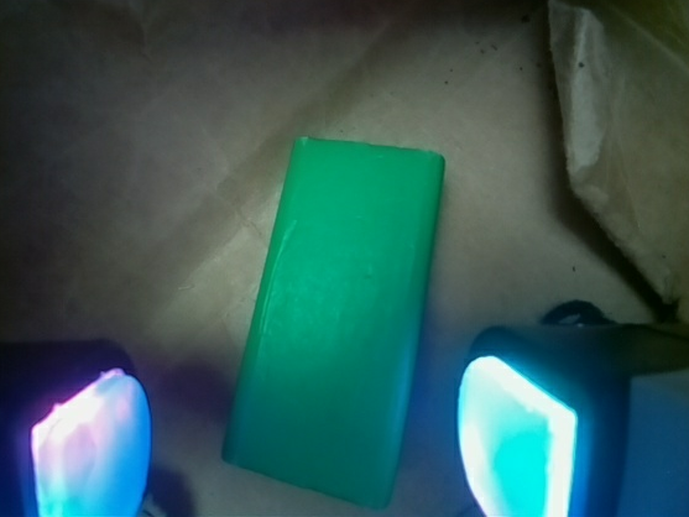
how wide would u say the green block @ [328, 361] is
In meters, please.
Around 0.028 meters, I'd say.
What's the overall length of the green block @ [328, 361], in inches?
Probably 2.4 inches.
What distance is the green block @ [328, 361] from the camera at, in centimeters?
Around 6.9 centimeters.
